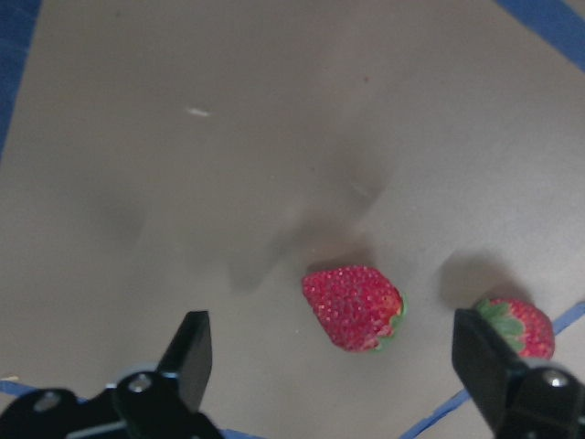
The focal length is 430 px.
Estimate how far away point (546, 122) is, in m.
0.14
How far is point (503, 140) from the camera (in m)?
0.14
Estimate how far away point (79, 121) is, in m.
0.13
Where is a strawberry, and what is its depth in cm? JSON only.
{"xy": [358, 306], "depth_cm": 14.9}
